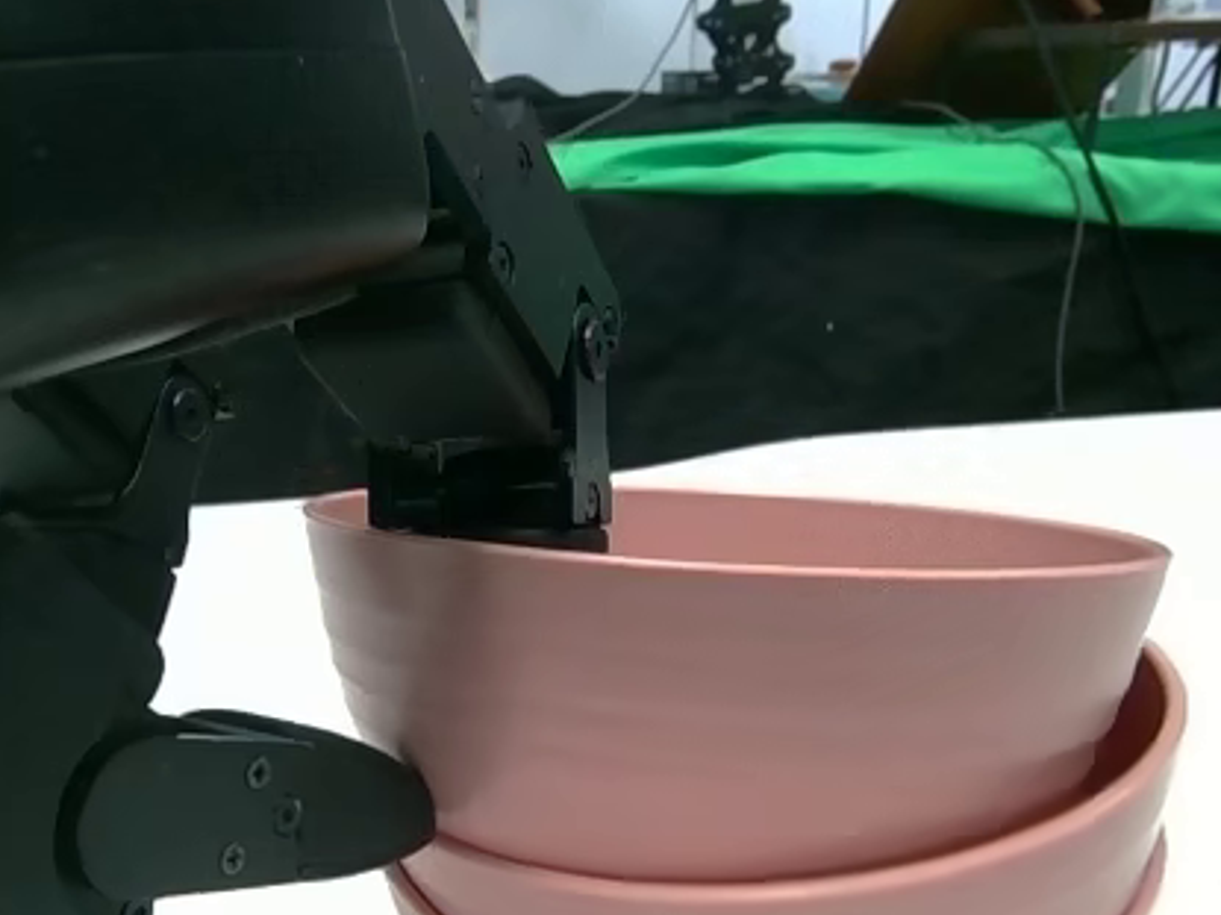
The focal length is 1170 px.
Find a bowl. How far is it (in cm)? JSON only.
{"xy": [778, 686], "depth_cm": 12.0}
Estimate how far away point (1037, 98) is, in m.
1.000
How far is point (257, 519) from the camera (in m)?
0.459
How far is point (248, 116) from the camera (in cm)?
7.7
